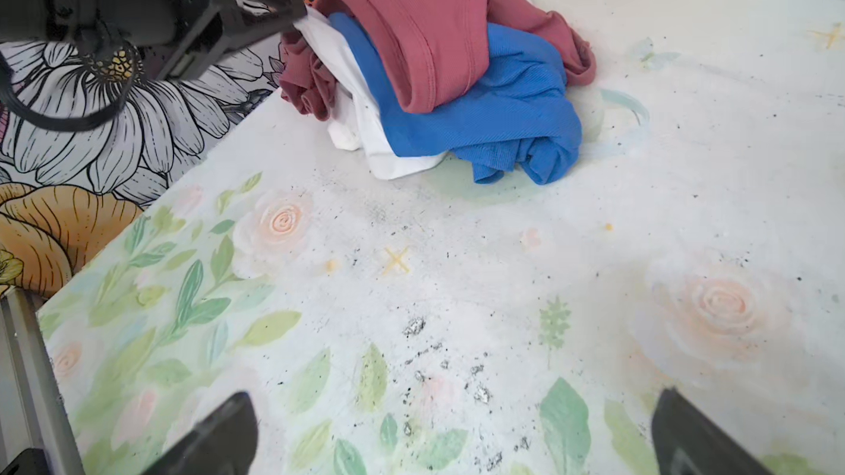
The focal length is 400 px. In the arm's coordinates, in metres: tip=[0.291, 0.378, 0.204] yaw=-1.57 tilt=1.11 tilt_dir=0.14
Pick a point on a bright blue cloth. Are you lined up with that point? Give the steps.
Bright blue cloth: pixel (513, 121)
Spot straight below the gripper: (533, 457)
Offset right in the picture ≈ 0.015 m (measured in the arm's xy plane; from this camera angle, the point appears left of the landing spot)
Offset up in the picture ≈ 0.211 m
Picture right, in the arm's axes = (cos(yaw), sin(yaw)) = (cos(-1.57), sin(-1.57)) = (0.001, -1.000)
Picture up, in the arm's axes = (-sin(yaw), cos(yaw)) = (1.000, 0.001)
Move = offset right * picture right + offset up * picture up = 0.015 * (0.001, -1.000) + 0.211 * (1.000, 0.001) = (0.211, -0.015) m
Target = tip + move = (0.291, 0.378) + (0.211, -0.015) = (0.502, 0.363) m
Length of the move = sqrt(0.211^2 + (-0.015)^2) = 0.212 m
Lined up (within 0.02 m)? 0.212 >= 0.02, so no
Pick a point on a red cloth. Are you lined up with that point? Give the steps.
Red cloth: pixel (426, 9)
Spot straight below the gripper: (533, 457)
Offset right in the picture ≈ -0.041 m
Offset up in the picture ≈ 0.285 m
Picture right, in the arm's axes = (cos(yaw), sin(yaw)) = (cos(-1.57), sin(-1.57)) = (0.001, -1.000)
Picture up, in the arm's axes = (-sin(yaw), cos(yaw)) = (1.000, 0.001)
Move = offset right * picture right + offset up * picture up = -0.041 * (0.001, -1.000) + 0.285 * (1.000, 0.001) = (0.285, 0.041) m
Target = tip + move = (0.291, 0.378) + (0.285, 0.041) = (0.576, 0.419) m
Length of the move = sqrt(0.285^2 + 0.041^2) = 0.288 m
Lined up (within 0.02 m)? 0.288 >= 0.02, so no
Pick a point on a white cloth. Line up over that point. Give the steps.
White cloth: pixel (327, 47)
Spot straight below the gripper: (533, 457)
Offset right in the picture ≈ -0.120 m
Offset up in the picture ≈ 0.255 m
Picture right, in the arm's axes = (cos(yaw), sin(yaw)) = (cos(-1.57), sin(-1.57)) = (0.001, -1.000)
Picture up, in the arm's axes = (-sin(yaw), cos(yaw)) = (1.000, 0.001)
Move = offset right * picture right + offset up * picture up = -0.120 * (0.001, -1.000) + 0.255 * (1.000, 0.001) = (0.255, 0.120) m
Target = tip + move = (0.291, 0.378) + (0.255, 0.120) = (0.546, 0.498) m
Length of the move = sqrt(0.255^2 + 0.120^2) = 0.282 m
Lined up to begin with (within 0.02 m)? 0.282 >= 0.02, so no
